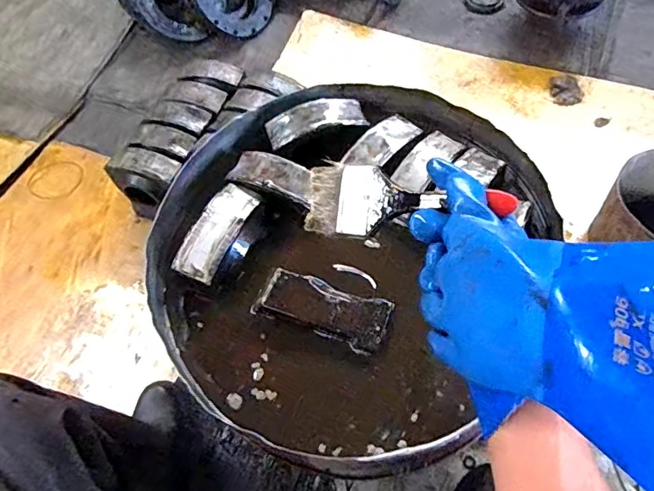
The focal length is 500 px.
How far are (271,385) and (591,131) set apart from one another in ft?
3.57

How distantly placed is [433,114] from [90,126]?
993 mm

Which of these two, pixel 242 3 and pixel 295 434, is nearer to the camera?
pixel 295 434

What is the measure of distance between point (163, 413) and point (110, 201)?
0.57m

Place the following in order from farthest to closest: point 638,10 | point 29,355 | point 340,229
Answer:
point 638,10
point 29,355
point 340,229

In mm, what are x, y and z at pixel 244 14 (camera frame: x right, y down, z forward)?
(-236, -679, 1486)

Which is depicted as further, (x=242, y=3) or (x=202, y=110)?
(x=242, y=3)

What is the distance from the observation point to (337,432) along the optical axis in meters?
0.61

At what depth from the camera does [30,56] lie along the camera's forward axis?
1529 mm

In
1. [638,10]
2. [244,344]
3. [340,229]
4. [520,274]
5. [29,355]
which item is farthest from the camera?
[638,10]

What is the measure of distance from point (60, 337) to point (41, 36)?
3.242 feet

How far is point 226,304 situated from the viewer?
28.24 inches

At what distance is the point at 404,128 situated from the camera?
2.562 feet

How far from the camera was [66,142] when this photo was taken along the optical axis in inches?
52.67

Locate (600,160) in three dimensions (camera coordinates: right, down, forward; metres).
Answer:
(0.691, -0.213, 1.188)

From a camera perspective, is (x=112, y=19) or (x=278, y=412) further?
(x=112, y=19)

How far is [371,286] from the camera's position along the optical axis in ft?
2.29

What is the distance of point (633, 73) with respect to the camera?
1332 millimetres

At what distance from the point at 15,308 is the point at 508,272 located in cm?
112.7

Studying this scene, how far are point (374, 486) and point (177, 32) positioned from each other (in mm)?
1287

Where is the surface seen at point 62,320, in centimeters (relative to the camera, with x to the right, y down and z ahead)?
(-55.1, 15.9, 110.3)

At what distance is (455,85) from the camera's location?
137.6 centimetres

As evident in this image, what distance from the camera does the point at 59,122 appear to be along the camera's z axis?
4.536 ft
